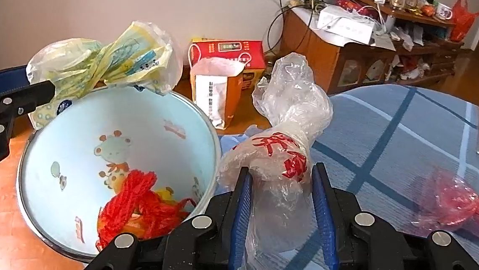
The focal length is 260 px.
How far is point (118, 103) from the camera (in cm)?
28.9
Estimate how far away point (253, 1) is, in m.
1.305
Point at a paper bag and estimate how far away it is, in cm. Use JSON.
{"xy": [215, 77], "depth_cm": 98.2}
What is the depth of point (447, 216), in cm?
17.3
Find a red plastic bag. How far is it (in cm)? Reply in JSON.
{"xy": [463, 20], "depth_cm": 149.3}
